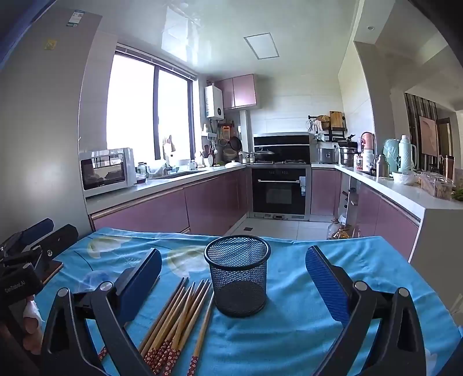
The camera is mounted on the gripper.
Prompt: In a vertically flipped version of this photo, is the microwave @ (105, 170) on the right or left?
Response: left

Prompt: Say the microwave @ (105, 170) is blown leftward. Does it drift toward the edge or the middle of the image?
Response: the edge

